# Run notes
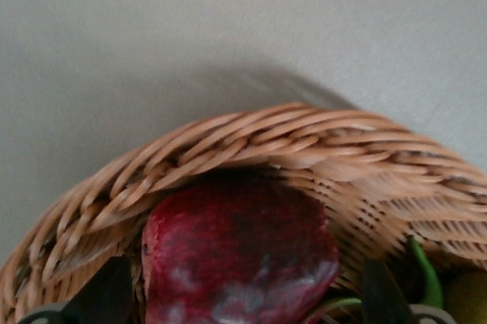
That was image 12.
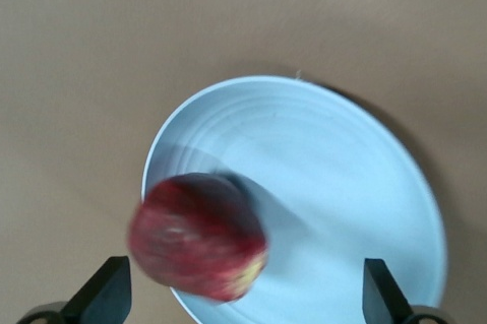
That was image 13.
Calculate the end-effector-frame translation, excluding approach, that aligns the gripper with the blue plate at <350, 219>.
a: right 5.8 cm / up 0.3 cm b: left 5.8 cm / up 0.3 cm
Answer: a
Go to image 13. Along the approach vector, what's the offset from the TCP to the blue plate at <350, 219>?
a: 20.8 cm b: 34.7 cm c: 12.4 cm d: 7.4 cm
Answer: d
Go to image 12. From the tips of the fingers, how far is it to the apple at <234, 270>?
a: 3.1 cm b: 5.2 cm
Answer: a
